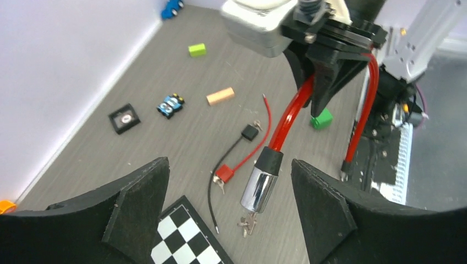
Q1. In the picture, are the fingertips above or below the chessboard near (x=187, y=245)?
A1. In the picture, the fingertips are above the chessboard near (x=187, y=245).

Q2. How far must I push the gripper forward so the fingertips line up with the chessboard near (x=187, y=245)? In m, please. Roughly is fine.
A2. 0.05m along the approach axis.

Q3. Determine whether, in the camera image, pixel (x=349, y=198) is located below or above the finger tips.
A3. In the camera image, pixel (x=349, y=198) is below the finger tips.

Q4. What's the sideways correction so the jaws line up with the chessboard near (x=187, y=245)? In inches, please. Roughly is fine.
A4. My estimate is 4in left.

